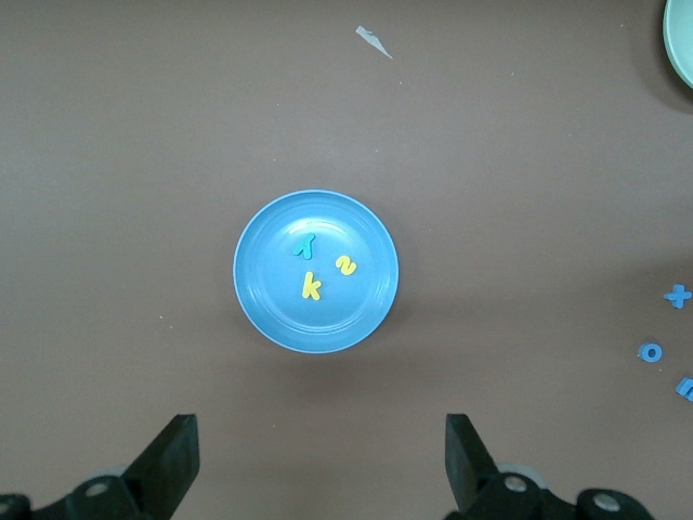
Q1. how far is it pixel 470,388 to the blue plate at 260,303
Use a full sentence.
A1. From pixel 470,388 to the blue plate at 260,303 it is 28.9 cm.

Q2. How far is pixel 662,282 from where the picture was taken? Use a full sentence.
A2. Seen from the camera, pixel 662,282 lies at a depth of 52.4 cm.

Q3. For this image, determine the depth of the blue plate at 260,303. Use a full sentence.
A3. Measured from the camera, the blue plate at 260,303 is 51.7 cm away.

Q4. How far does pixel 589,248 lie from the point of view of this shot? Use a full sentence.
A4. The distance between the lens and pixel 589,248 is 52.1 cm.

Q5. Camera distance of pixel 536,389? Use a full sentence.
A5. The distance from the camera to pixel 536,389 comes out to 54.0 cm.

